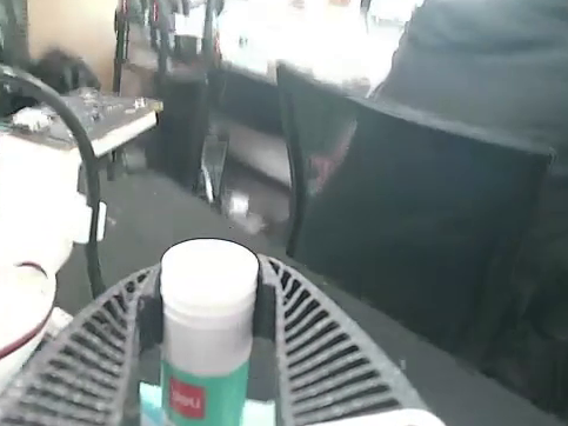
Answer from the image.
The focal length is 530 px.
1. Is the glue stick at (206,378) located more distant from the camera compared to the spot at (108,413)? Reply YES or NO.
YES
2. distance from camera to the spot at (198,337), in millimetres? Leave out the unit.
120
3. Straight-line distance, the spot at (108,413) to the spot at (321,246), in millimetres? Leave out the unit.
764
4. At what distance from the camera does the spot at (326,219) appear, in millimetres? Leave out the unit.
826
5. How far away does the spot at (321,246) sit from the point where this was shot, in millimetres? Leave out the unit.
843
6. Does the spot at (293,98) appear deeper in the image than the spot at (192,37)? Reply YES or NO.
NO
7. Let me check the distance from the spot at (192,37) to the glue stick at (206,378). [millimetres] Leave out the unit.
2178
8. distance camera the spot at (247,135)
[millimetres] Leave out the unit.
2005
